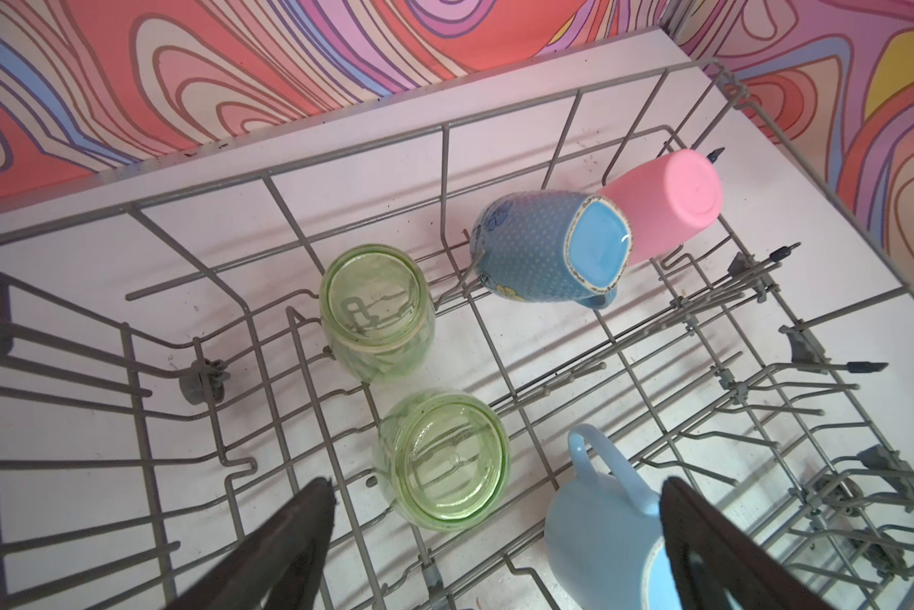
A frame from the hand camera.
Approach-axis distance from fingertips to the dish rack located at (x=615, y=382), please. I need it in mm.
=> 214
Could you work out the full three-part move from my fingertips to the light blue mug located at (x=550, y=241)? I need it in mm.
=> right 33, up 28, forward 132
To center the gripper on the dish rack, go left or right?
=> right
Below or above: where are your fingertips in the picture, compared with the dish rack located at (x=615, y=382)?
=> below
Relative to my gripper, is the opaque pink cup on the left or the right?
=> right
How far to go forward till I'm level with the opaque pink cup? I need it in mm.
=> 198
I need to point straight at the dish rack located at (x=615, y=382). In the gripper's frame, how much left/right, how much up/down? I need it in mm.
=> right 122, down 134
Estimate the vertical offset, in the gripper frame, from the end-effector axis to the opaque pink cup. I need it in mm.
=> up 39
